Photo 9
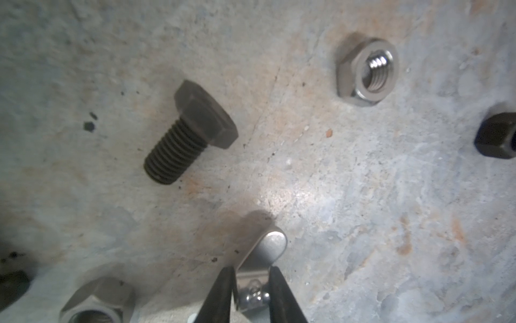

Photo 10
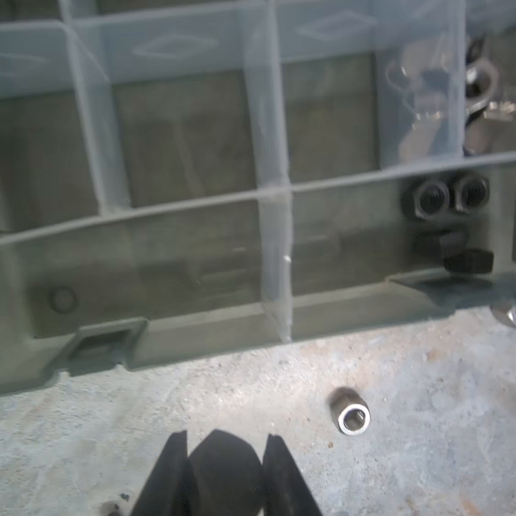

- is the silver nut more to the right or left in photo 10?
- right
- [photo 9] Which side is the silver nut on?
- right
